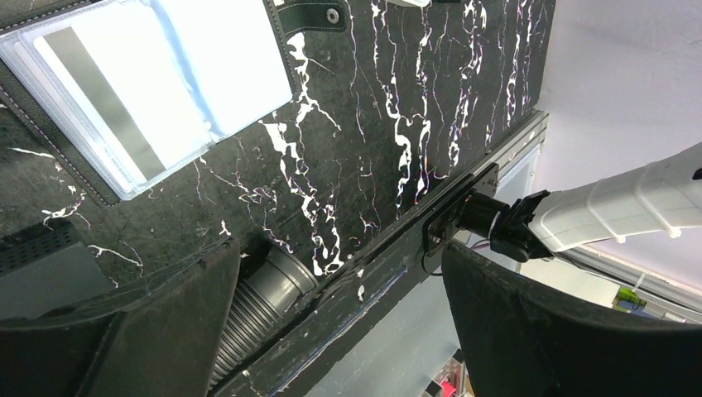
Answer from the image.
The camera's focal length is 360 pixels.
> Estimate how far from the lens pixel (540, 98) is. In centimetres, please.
Roughly 67.3 cm.
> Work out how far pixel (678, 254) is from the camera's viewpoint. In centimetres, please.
64.5 cm or so.
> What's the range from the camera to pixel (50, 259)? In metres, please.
It's about 0.184 m away.
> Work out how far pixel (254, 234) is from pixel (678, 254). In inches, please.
Looks like 30.2 in.
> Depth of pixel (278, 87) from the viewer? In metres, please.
0.257 m or so.
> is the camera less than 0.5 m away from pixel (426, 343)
No.
